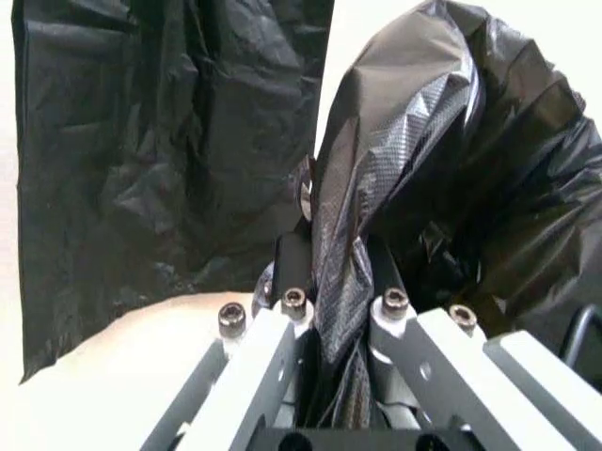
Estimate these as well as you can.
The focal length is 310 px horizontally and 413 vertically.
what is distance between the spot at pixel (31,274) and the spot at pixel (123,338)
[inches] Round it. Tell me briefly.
5 inches
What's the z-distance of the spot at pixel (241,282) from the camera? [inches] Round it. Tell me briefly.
16 inches or so.
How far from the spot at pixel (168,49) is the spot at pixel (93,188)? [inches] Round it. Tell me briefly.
Roughly 5 inches in a straight line.
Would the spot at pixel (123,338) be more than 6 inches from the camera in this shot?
Yes.
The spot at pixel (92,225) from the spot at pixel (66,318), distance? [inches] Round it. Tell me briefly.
Straight line: 3 inches.
